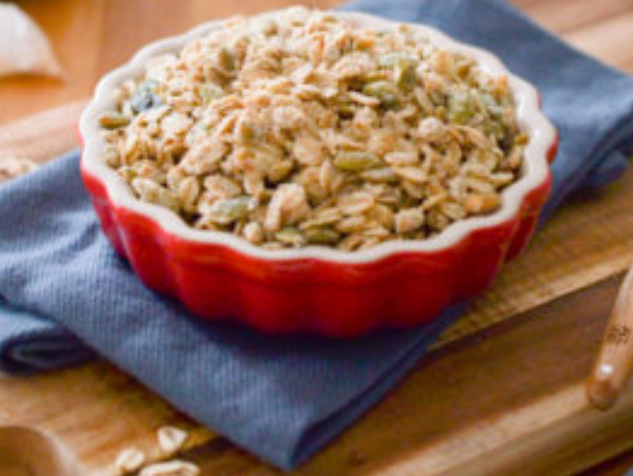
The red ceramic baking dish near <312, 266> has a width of 11.1 centimetres.
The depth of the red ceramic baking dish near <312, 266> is 57.1 centimetres.
